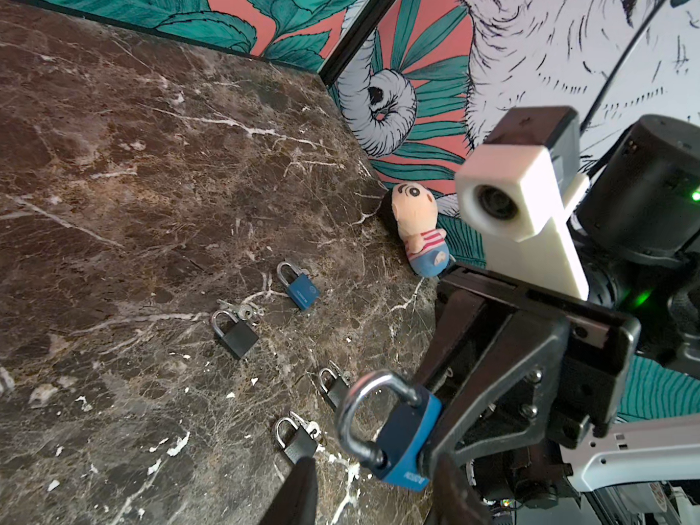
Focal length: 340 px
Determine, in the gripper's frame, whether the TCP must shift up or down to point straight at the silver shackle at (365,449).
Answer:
down
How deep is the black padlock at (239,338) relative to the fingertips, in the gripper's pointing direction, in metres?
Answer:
0.235m
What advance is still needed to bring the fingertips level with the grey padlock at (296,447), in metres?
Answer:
0.180m
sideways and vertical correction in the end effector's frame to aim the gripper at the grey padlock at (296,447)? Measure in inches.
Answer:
left by 2.8in / down by 8.5in
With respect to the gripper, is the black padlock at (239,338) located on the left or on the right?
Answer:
left
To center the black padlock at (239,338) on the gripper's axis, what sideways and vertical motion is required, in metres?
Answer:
left by 0.133m / down by 0.129m
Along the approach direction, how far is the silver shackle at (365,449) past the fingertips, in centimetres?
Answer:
2.5cm
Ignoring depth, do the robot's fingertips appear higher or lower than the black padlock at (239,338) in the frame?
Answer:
lower
